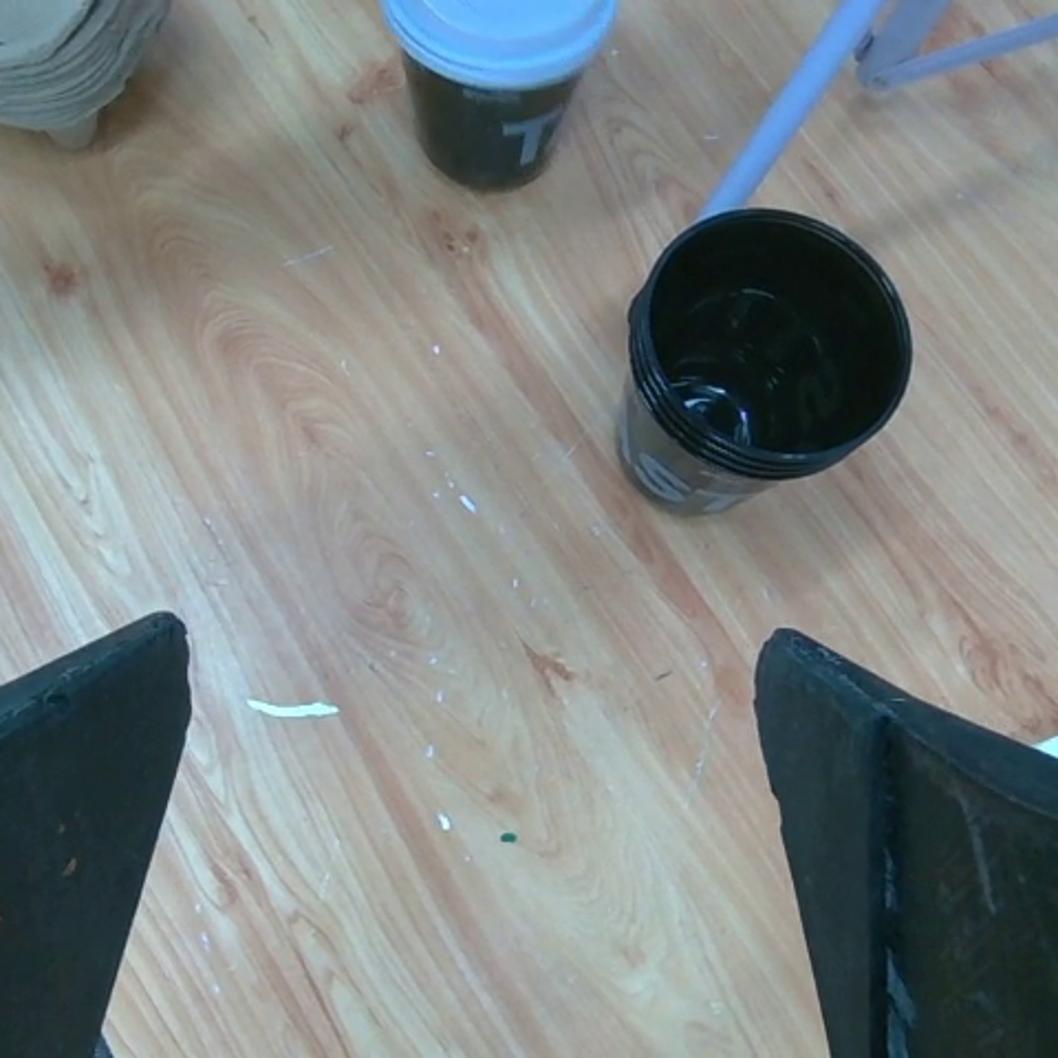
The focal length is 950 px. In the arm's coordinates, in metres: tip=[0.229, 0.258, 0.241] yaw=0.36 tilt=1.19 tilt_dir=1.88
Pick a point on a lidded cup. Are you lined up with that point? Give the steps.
Lidded cup: pixel (492, 89)
Spot straight below the gripper: (427, 749)
Gap right in the image ≈ 0.015 m
Gap up in the image ≈ 0.232 m
Image right, in the arm's axes = (cos(yaw), sin(yaw)) = (cos(0.36), sin(0.36)) = (0.936, 0.352)
Image up, in the arm's axes = (-sin(yaw), cos(yaw)) = (-0.352, 0.936)
Move = gap right × image right + gap up × image up = 0.015 × (0.936, 0.352) + 0.232 × (-0.352, 0.936) = (-0.068, 0.222) m
Target = tip + move = (0.229, 0.258) + (-0.068, 0.222) = (0.161, 0.480) m
Distance to move = √((-0.068)² + 0.222²) = 0.232 m
Lined up (within 0.02 m)? 0.232 ≥ 0.02, so no
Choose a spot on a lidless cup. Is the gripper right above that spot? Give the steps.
Lidless cup: pixel (763, 353)
Spot straight below the gripper: (427, 749)
Gap right in the image ≈ 0.121 m
Gap up in the image ≈ 0.143 m
Image right, in the arm's axes = (cos(yaw), sin(yaw)) = (cos(0.36), sin(0.36)) = (0.936, 0.352)
Image up, in the arm's axes = (-sin(yaw), cos(yaw)) = (-0.352, 0.936)
Move = gap right × image right + gap up × image up = 0.121 × (0.936, 0.352) + 0.143 × (-0.352, 0.936) = (0.063, 0.176) m
Target = tip + move = (0.229, 0.258) + (0.063, 0.176) = (0.292, 0.434) m
Distance to move = √(0.063² + 0.176²) = 0.187 m
Lined up (within 0.02 m)? 0.187 ≥ 0.02, so no
